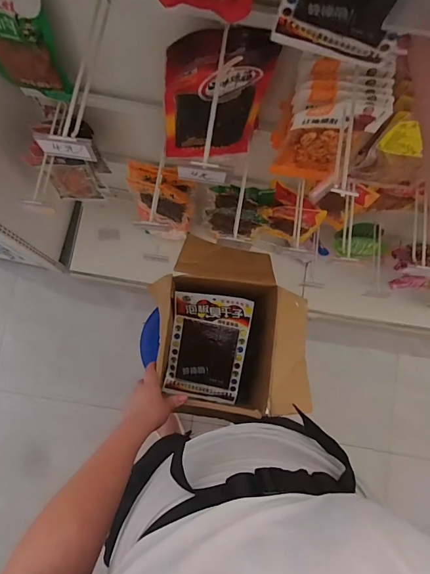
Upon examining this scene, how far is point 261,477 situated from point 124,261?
122.6 centimetres

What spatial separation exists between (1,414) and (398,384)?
167.2 centimetres

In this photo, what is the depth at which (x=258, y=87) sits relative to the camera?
0.733 metres

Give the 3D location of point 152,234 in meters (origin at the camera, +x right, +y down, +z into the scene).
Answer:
(-0.240, -0.199, 1.428)

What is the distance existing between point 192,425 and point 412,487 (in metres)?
0.944

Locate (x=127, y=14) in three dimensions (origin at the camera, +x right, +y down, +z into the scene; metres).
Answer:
(-0.202, -0.622, 0.868)

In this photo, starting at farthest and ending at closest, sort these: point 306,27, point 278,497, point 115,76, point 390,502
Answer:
point 390,502
point 115,76
point 306,27
point 278,497

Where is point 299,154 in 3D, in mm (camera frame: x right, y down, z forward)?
(172, -268, 772)

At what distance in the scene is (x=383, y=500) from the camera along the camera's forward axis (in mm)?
1561

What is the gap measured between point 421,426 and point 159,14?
1681mm

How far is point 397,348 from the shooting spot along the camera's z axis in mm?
1605

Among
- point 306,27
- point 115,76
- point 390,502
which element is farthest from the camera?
point 390,502

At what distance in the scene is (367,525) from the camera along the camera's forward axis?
27.6 centimetres

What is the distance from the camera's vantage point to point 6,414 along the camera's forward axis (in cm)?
149.6

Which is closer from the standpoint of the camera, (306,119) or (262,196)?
(306,119)

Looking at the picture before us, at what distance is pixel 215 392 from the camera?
84.9cm

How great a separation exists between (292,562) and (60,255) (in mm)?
1402

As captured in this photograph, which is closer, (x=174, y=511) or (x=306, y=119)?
(x=174, y=511)

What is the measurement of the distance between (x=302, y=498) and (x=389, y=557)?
3.83 inches

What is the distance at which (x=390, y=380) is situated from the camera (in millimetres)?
1636

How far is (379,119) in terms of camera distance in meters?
0.657

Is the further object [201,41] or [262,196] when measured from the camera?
[262,196]

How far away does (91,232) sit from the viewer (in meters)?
1.442
